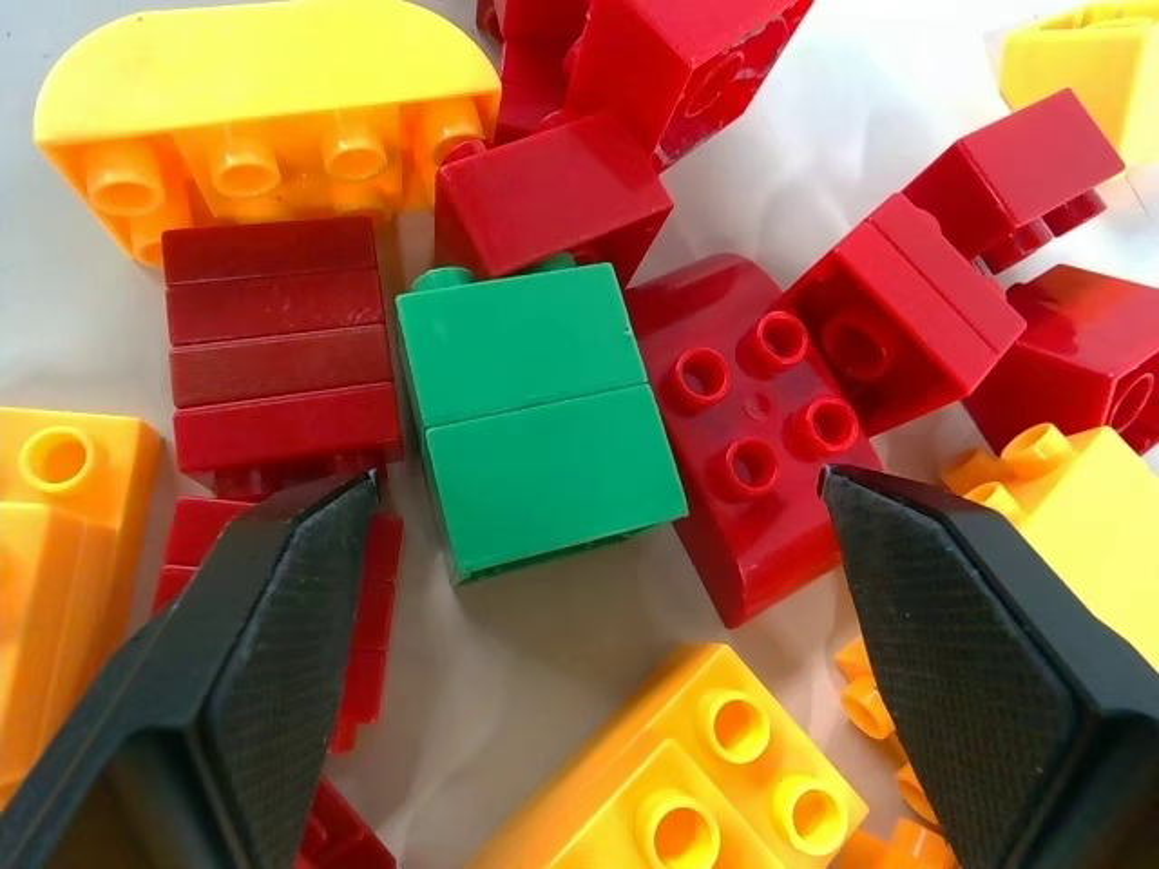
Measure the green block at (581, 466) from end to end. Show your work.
Physical span: about 3.0 cm
Edges: (441, 507), (667, 442)
Apparent span = sqrt((667 - 441)^2 + (507 - 442)^2) = 235 px
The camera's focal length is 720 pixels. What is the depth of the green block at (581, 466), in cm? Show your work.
Distance from the camera = focal length * physical span / apparent span = 720 * 3.0 / 235 = 9.2 cm
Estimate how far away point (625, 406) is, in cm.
9.4
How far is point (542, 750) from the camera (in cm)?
10.6
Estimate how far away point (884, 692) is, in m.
0.085
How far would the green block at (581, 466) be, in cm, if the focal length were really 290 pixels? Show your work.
Distance from the camera = focal length * physical span / apparent span = 290 * 3.0 / 235 = 3.7 cm
